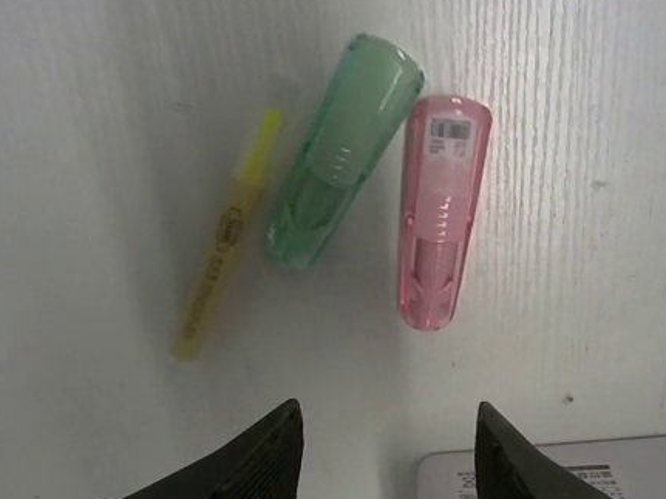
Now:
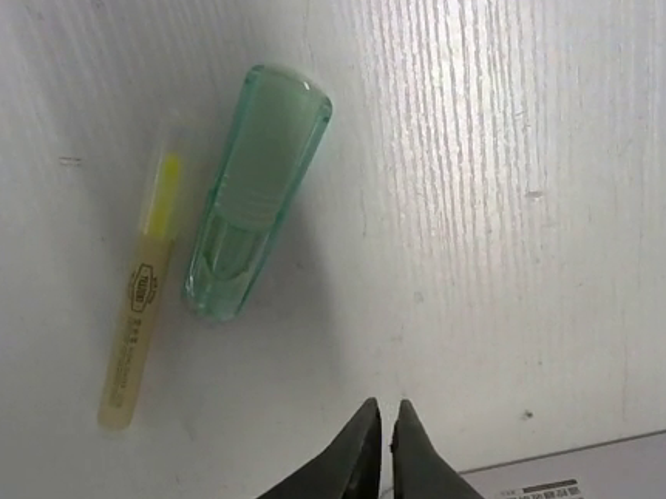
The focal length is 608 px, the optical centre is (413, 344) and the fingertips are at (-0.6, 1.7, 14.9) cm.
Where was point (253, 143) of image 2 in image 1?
[349, 104]
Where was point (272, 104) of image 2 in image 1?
[371, 70]
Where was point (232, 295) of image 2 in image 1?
[308, 247]
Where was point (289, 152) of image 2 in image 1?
[380, 116]
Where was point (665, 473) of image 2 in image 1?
out of view
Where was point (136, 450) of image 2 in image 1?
[199, 383]
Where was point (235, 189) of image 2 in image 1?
[327, 145]
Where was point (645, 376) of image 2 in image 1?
out of view
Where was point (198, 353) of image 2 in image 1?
[268, 297]
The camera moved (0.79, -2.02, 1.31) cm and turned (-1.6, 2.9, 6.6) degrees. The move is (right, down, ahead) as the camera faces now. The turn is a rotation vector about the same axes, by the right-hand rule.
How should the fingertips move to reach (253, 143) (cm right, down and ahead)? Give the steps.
Match in image 1: (349, 104)
Lens distortion: small
With the camera's turn undone = (349, 104) rotated by (1.6, -2.9, -6.6) degrees = (288, 93)
Shift in y = 93 - 143 = -50 px
Pixels from centre = 93 - 344 = -251 px
Depth = (focal length × move down - pixels from centre × move ahead) / shift = (608 × (-2.02) - (-251) × 1.31) / (-50) = (-1228.16 - (-328.81)) / (-50) = -899.35 / (-50) = 18.0 cm
Right of the camera = (x - centre x) × depth / focal length = (253 - 413) × 18.0 / 608 = -4.7 cm
Down from the camera = (y - centre y) × depth / focal length = (143 - 344) × 18.0 / 608 = -6.0 cm
From the fingertips = (right, down, depth) - fingertips = (-4.7, -6.0, 18.0) - (-0.6, 1.7, 14.9) = (-4.1, -7.7, 3.1) cm
Would the fingertips close on that exact spot? no
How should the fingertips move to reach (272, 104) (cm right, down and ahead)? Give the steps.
Match in image 1: (371, 70)
Lens distortion: small
With the camera's turn undone = (371, 70) rotated by (1.6, -2.9, -6.6) degrees = (306, 56)
Shift in y = 56 - 104 = -48 px
Pixels from centre = 56 - 344 = -288 px
Depth = (focal length × move down - pixels from centre × move ahead) / shift = (608 × (-2.02) - (-288) × 1.31) / (-48) = (-1228.16 - (-377.28)) / (-48) = -850.88 / (-48) = 17.7 cm
Right of the camera = (x - centre x) × depth / focal length = (272 - 413) × 17.7 / 608 = -4.1 cm
Down from the camera = (y - centre y) × depth / focal length = (104 - 344) × 17.7 / 608 = -7.0 cm
From the fingertips = (right, down, depth) - fingertips = (-4.1, -7.0, 17.7) - (-0.6, 1.7, 14.9) = (-3.5, -8.7, 2.8) cm
Would the fingertips close on that exact spot? no
